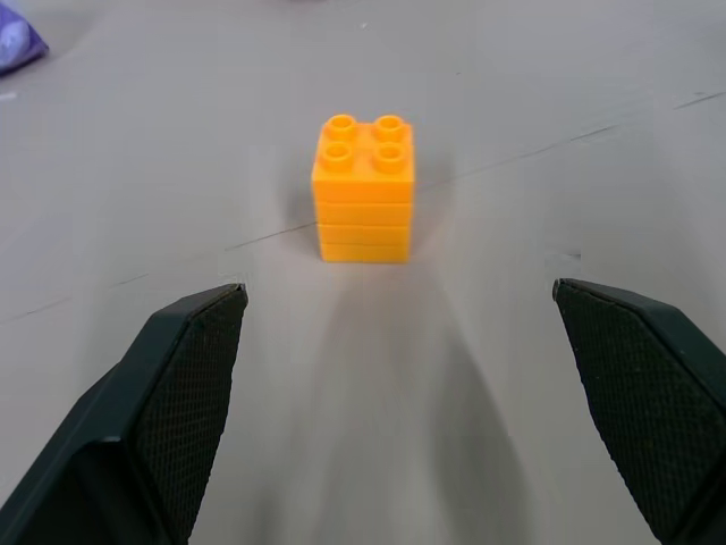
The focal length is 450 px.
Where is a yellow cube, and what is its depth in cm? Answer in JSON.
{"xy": [365, 189], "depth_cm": 14.1}
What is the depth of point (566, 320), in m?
0.10
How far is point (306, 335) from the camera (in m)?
0.15
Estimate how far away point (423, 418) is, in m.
0.13
